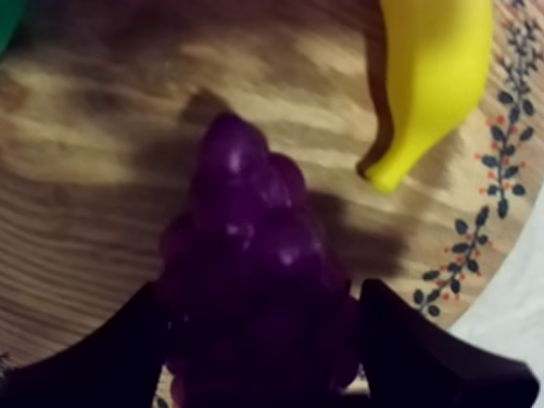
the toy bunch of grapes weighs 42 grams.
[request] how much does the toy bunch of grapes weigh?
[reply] it weighs 42 grams.
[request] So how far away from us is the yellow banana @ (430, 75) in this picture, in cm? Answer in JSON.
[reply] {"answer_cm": 11.2}
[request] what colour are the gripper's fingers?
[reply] black or very dark
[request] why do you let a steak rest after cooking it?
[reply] resting helps the meat hold on to its juices when you cut it.
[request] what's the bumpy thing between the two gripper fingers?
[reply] it's a bunch of grapes, probably a toy one.
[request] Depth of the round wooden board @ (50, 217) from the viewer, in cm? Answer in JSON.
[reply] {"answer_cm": 14.4}
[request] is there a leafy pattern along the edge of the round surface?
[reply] yes, there's a leafy vine pattern running along the edge.
